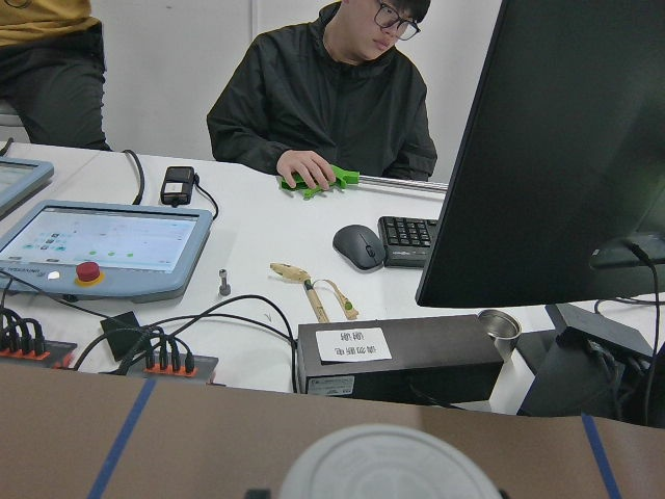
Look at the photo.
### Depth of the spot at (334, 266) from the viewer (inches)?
30.7 in.

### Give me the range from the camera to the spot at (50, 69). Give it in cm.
125.8 cm.

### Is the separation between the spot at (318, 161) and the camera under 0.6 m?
No.

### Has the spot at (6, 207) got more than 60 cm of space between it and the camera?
Yes.

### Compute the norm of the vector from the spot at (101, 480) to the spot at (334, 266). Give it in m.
0.476 m.

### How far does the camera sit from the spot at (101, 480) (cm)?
36.1 cm.

